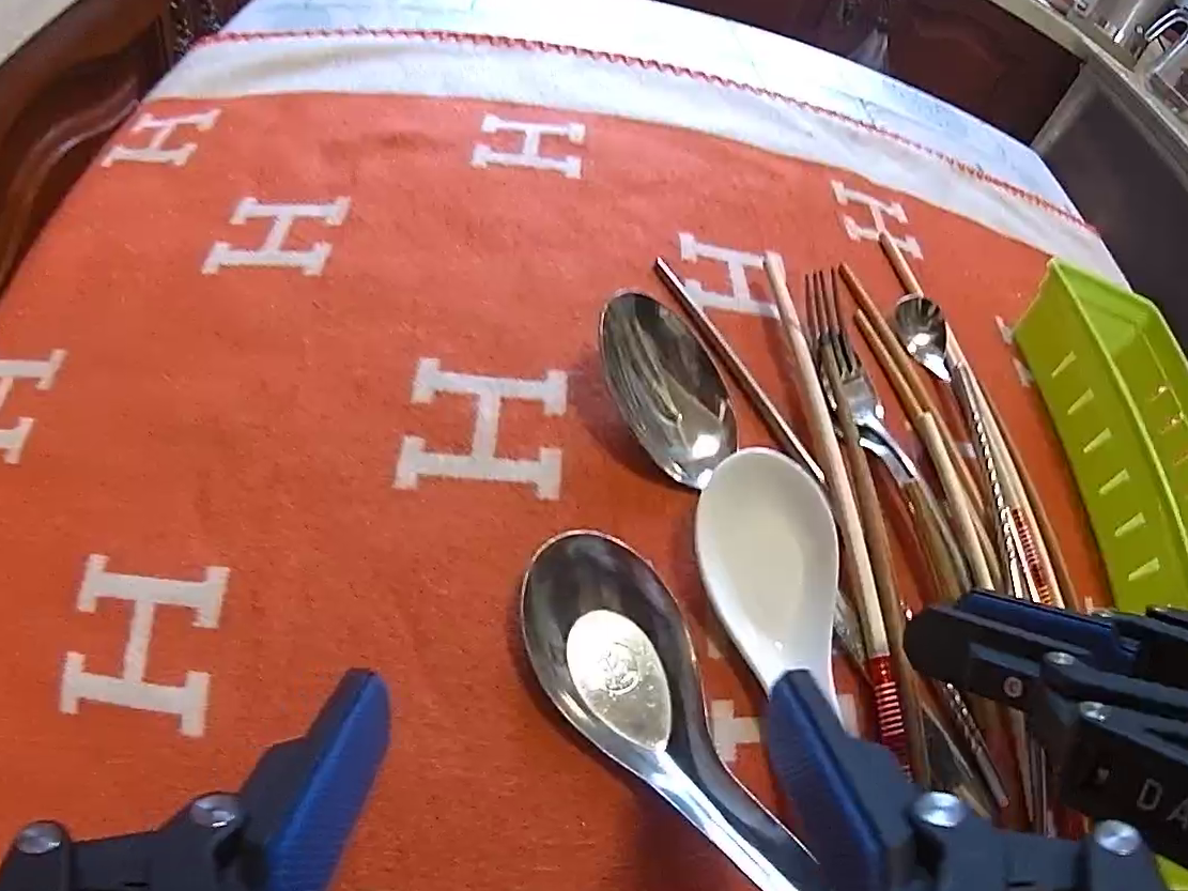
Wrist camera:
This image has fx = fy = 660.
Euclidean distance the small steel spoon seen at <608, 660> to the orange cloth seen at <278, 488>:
10.1 cm.
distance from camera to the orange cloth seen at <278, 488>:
16.8 cm.
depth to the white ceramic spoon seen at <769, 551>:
17.6 cm.
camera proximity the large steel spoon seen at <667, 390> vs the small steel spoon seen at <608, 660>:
The small steel spoon.
